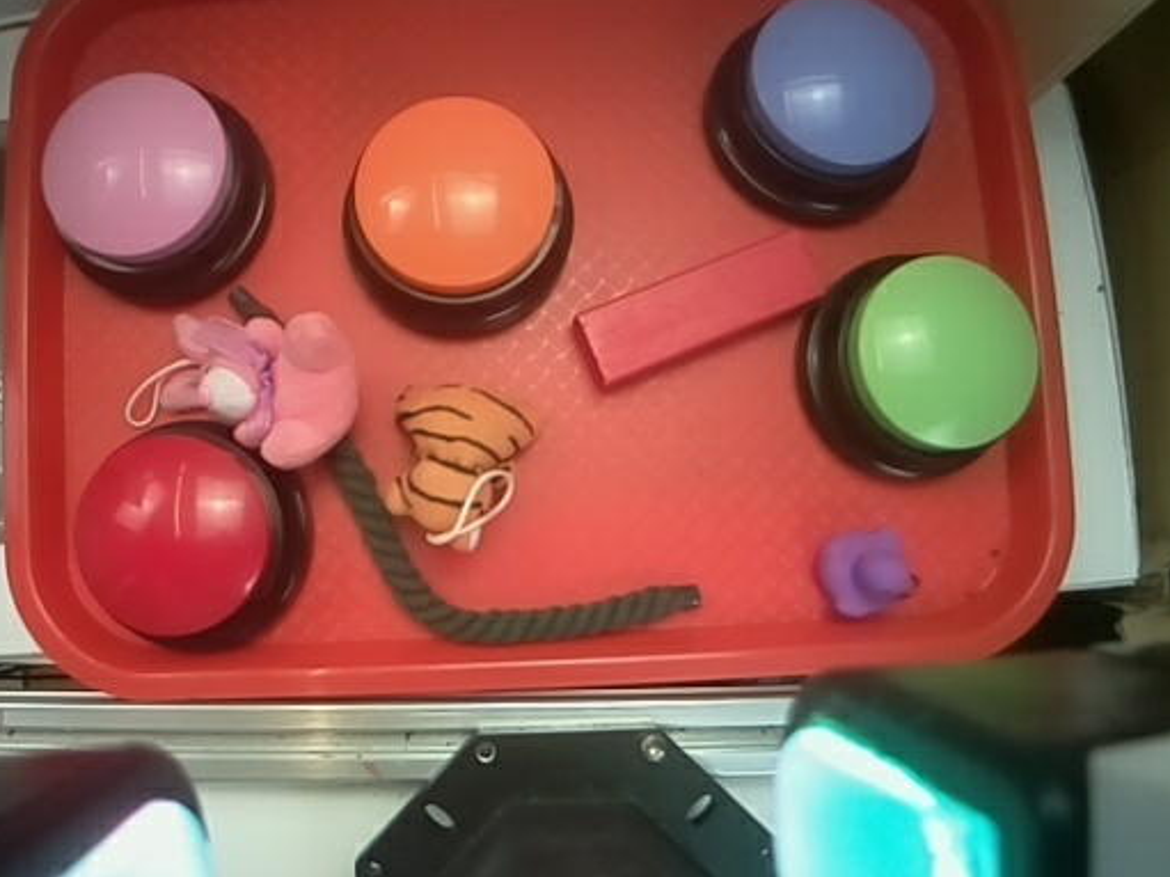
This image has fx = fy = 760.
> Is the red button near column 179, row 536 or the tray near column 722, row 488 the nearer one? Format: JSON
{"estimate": "red button"}
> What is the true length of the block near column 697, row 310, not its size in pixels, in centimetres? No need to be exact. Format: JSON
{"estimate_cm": 9}
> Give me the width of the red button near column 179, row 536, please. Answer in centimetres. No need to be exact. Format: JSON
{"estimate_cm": 7}
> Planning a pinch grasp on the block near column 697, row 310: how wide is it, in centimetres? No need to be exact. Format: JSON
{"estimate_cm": 3}
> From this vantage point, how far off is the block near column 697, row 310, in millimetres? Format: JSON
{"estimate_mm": 285}
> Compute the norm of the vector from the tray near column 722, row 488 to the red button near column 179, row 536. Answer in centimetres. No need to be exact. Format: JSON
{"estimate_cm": 20}
